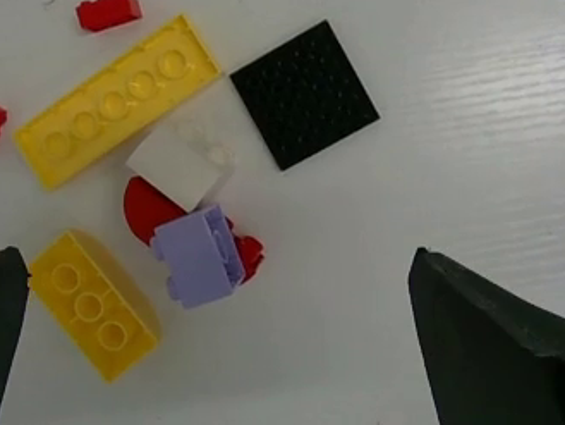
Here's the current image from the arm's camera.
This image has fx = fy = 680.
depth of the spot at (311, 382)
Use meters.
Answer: 0.304 meters
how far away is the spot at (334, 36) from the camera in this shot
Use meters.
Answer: 0.282 meters
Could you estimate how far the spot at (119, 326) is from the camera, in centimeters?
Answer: 28.7 centimeters
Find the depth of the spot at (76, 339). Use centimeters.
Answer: 29.1 centimeters
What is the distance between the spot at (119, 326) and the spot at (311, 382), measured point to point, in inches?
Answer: 3.5 inches
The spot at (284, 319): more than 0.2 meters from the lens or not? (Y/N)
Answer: Y
